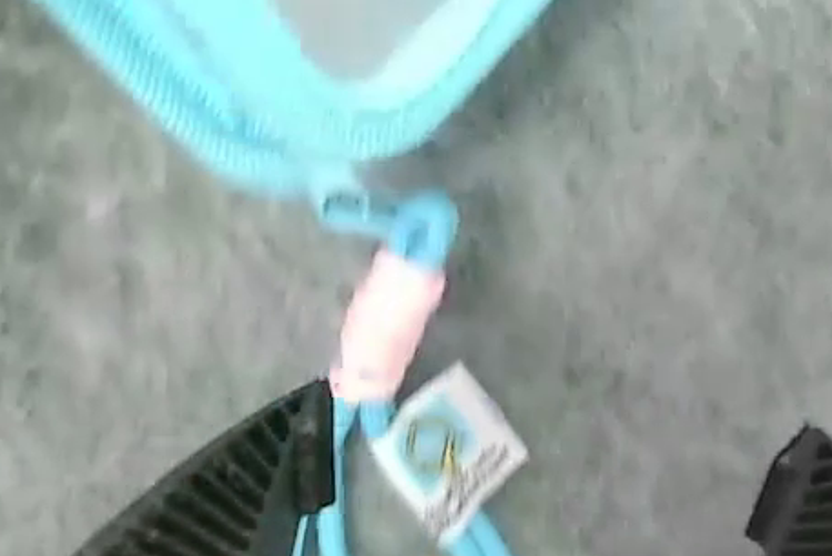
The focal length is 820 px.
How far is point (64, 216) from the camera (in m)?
0.18
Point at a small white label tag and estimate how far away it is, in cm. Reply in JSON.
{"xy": [450, 449], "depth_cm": 19.1}
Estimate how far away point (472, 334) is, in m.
0.19
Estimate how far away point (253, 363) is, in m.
0.18
